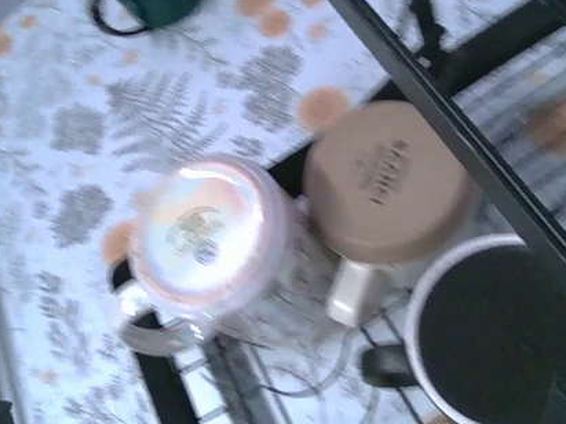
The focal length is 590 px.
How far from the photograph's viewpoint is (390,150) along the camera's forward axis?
31.2 cm

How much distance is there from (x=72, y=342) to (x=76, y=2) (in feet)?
1.211

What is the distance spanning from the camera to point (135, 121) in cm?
53.4

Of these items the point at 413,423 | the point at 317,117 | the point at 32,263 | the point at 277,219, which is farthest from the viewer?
the point at 32,263

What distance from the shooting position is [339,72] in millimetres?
477

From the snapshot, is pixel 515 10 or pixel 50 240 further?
pixel 50 240

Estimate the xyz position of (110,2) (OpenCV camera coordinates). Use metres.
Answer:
(-0.177, -0.216, 0.611)

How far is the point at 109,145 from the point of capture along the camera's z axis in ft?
1.754

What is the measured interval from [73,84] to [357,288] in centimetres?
39.9

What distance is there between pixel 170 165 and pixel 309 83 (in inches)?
5.31

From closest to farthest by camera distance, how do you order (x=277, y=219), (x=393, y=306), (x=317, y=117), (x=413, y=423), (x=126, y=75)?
(x=277, y=219) → (x=413, y=423) → (x=393, y=306) → (x=317, y=117) → (x=126, y=75)

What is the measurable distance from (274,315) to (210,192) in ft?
0.241

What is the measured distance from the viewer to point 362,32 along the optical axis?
0.595 feet

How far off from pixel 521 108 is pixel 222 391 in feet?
0.935

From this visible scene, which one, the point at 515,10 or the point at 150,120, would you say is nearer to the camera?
the point at 515,10

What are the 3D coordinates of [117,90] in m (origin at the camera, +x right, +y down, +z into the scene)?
(-0.155, -0.114, 0.557)

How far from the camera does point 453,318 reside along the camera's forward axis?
24.0cm

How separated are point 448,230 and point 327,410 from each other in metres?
0.156

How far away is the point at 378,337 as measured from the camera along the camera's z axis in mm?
383

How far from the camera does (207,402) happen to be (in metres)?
0.409

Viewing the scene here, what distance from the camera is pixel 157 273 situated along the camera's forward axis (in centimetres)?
29.4

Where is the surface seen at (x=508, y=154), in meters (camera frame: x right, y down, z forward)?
(0.152, -0.038, 0.397)

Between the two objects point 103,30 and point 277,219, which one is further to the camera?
point 103,30
